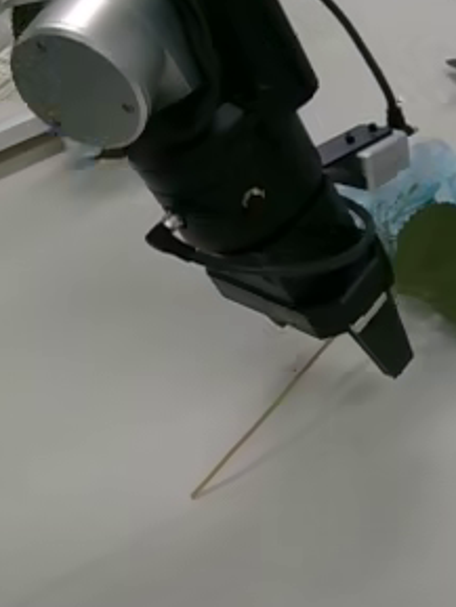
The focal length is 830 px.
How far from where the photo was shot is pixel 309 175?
42.3 cm

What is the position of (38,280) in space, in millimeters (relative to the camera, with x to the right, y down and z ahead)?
(-162, -21, 707)

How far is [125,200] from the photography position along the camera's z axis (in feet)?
2.477

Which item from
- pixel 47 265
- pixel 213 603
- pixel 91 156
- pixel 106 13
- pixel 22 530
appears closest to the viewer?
pixel 106 13

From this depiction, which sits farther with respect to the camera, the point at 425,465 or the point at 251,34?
the point at 425,465

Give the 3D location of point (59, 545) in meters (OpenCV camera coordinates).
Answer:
(-0.106, 0.152, 0.533)

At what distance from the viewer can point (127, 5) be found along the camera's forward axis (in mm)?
339

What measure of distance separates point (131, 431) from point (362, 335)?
0.188m

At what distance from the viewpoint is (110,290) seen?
0.679 m

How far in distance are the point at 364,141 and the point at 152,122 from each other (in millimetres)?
160

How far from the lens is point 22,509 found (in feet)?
1.828

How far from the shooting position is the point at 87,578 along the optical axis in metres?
0.513

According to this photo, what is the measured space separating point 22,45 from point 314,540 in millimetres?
323

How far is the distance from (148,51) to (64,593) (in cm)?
33.3

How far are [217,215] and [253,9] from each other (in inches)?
4.10

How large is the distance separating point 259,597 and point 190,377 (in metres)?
0.171

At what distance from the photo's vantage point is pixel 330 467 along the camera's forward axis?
20.66 inches

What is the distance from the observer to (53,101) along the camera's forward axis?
362mm

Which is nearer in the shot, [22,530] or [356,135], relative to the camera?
[356,135]

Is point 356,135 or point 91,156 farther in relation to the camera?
point 91,156

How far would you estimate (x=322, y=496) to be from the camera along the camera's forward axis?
20.21 inches

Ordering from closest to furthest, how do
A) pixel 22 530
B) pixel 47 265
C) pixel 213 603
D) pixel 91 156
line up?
pixel 213 603
pixel 22 530
pixel 47 265
pixel 91 156

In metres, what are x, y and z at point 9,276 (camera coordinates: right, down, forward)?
(-0.191, -0.025, 0.721)
